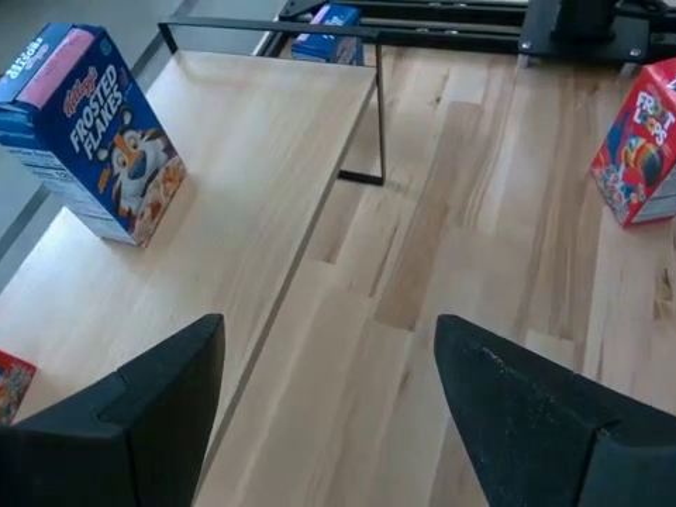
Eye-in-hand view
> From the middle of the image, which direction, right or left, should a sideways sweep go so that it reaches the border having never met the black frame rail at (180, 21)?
right
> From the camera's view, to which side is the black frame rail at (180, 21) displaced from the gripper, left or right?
left
